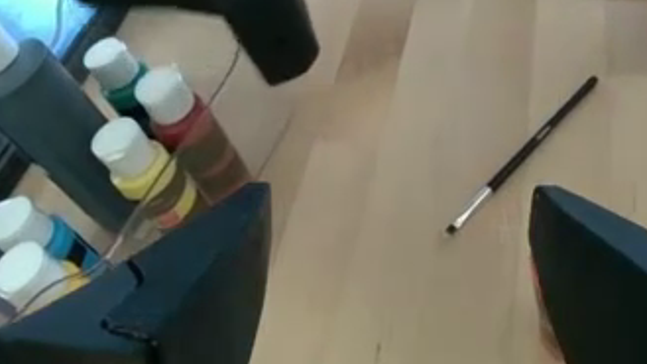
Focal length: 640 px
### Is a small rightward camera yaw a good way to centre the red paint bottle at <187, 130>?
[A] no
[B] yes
[A]

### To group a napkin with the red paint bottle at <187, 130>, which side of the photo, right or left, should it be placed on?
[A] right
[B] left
[B]

